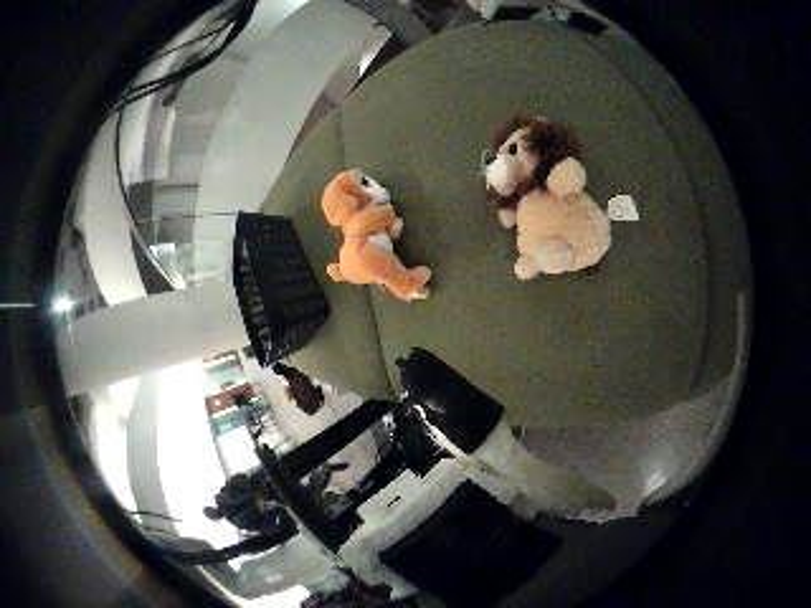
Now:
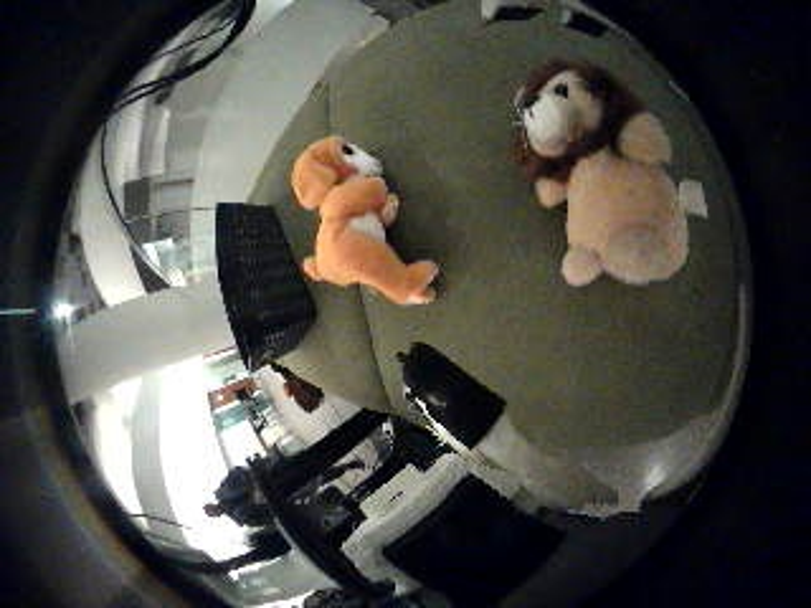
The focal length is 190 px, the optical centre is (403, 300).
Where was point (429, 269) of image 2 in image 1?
[425, 273]
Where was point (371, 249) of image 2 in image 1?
[383, 258]
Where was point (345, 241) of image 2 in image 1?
[365, 253]
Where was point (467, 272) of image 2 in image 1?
[453, 273]
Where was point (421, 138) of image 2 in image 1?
[420, 170]
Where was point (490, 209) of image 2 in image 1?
[469, 227]
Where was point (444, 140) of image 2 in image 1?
[437, 173]
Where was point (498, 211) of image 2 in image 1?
[474, 228]
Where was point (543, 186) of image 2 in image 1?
[502, 213]
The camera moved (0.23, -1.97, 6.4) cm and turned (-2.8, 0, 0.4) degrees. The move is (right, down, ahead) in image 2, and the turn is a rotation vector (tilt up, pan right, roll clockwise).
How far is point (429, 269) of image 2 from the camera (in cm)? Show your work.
In image 1: (425, 273)
Lens distortion: small
With the camera's turn undone = (425, 273) rotated by (2.8, 0, -0.4) degrees = (425, 263)
Parallax in y = 263 - 269 = -6 px, too small to triangulate
Depth by eye ~ 17.5 cm
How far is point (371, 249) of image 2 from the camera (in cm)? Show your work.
In image 1: (383, 258)
Lens distortion: small
With the camera's turn undone = (383, 258) rotated by (2.8, 0, -0.4) degrees = (382, 248)
Parallax in x = 382 - 371 = 11 px
Pixels from centre = 382 - 403 = -21 px
Depth = (focal length * move right - pixels from centre * move ahead) / parallax = (190 * 0.23 - (-21) * 6.4) / 11 = (43.7 - (-134.4)) / 11 = 178.1 / 11 = 16.2 cm
